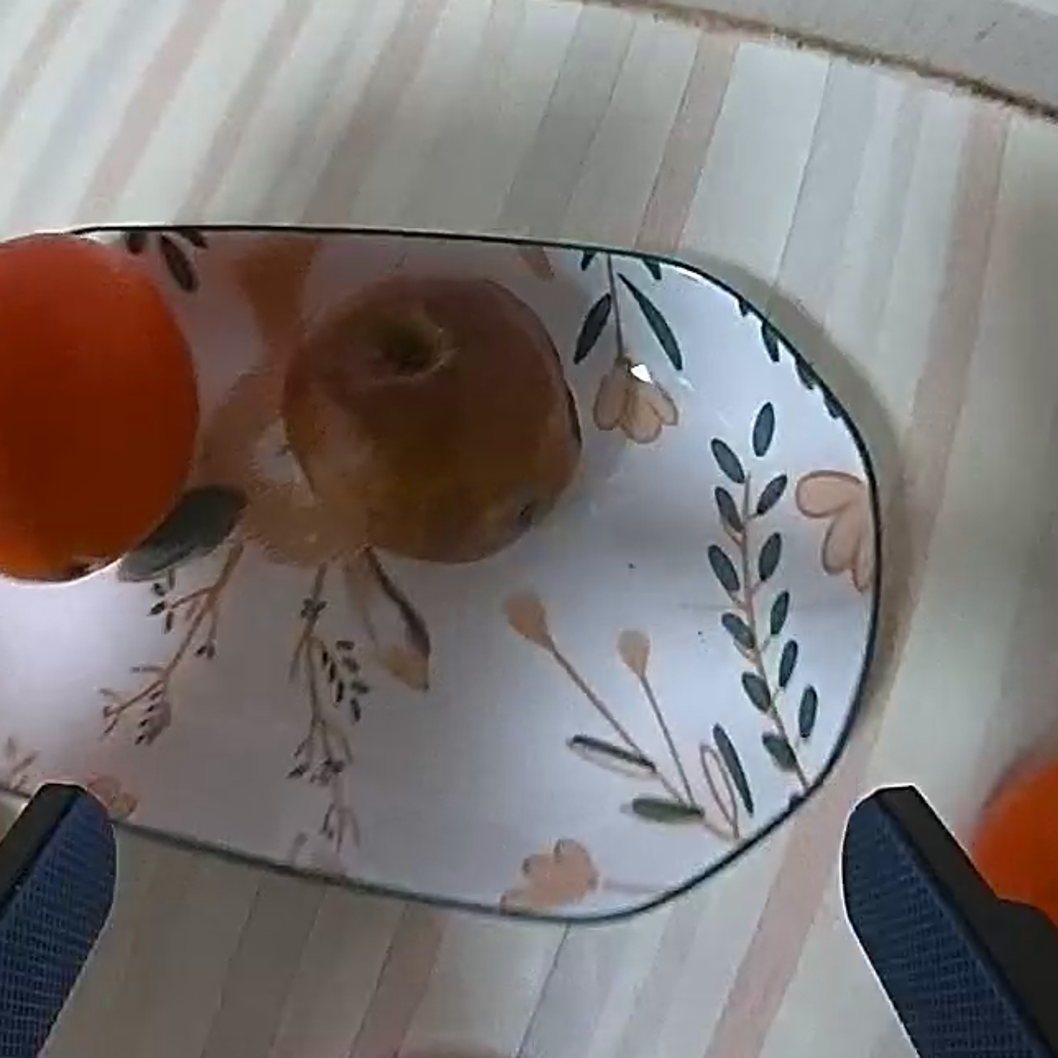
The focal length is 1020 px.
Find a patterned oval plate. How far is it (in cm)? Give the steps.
Position in the image: (567, 722)
Edges: (333, 874), (404, 235)
Apparent size = sqrt((404 - 333)^2 + (874 - 235)^2) = 643 px
True size: about 16.0 cm
Distance = focal length * true size / apparent size = 1020 * 16.0 / 643 = 25.4 cm
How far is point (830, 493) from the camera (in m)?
0.228
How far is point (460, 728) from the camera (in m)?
0.248
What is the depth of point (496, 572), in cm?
25.5
